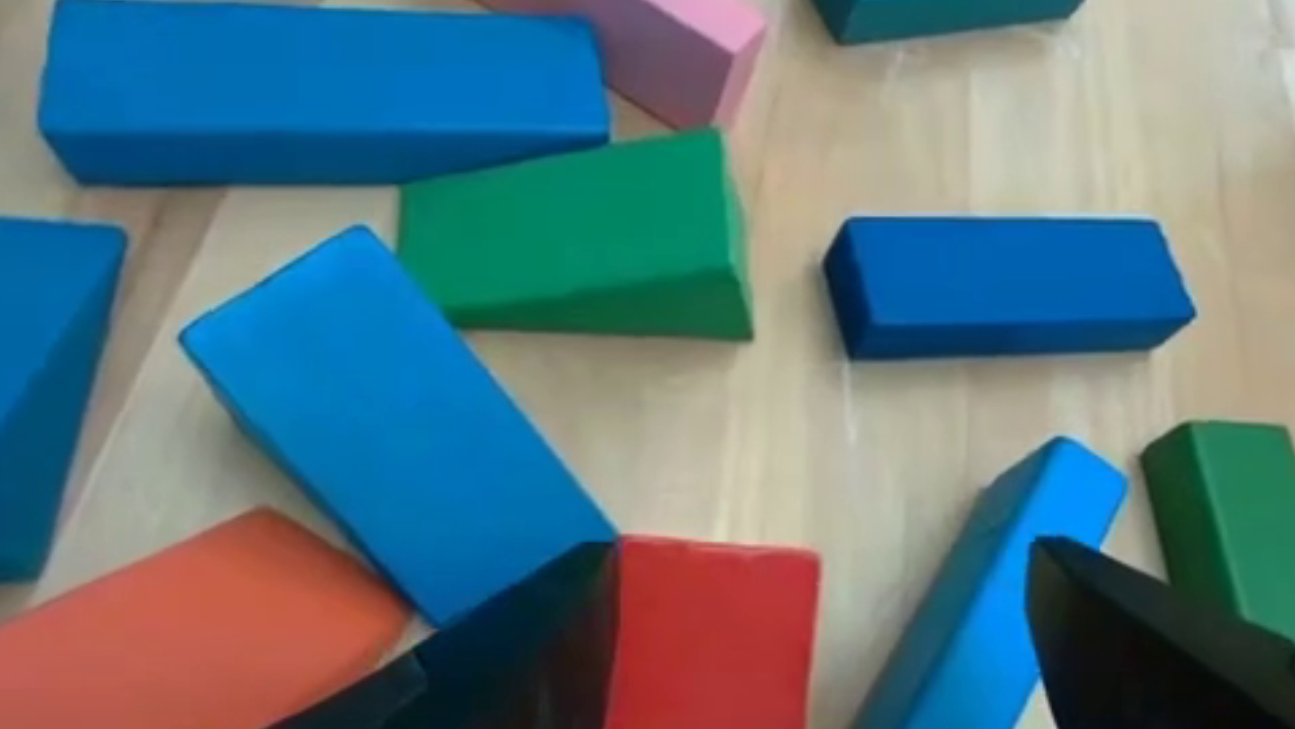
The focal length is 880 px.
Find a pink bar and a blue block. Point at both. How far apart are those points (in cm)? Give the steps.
Pink bar: pixel (681, 31), depth ≈ 16.2 cm
Blue block: pixel (199, 93), depth ≈ 14.3 cm
Gap across the image ≈ 8.0 cm
Depth gap = 16.2 - 14.3 = 1.9 cm
Distance = sqrt(gap across the image^2 + depth gap^2) = sqrt(8.0^2 + 1.9^2) = 8.2 cm
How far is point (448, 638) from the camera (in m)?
0.08
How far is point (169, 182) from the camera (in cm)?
14.9
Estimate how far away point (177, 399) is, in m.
0.14
